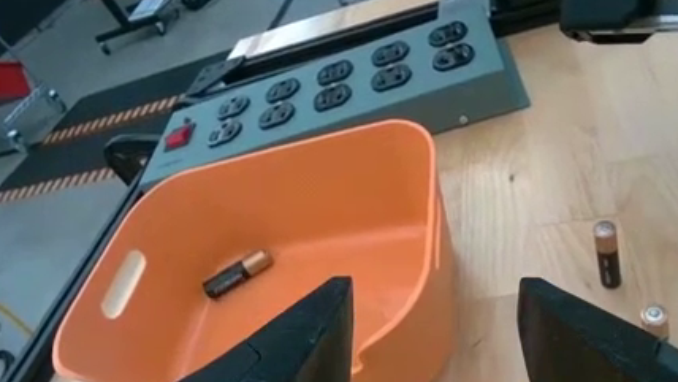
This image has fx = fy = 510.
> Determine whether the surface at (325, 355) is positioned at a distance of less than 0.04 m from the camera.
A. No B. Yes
A. No
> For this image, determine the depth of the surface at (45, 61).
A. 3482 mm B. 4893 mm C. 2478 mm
B. 4893 mm
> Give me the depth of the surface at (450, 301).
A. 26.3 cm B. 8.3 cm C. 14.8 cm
A. 26.3 cm
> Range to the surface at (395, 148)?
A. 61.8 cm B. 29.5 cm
B. 29.5 cm
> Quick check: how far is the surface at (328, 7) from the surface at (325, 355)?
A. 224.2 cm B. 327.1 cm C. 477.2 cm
B. 327.1 cm
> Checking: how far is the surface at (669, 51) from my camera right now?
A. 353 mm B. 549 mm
A. 353 mm
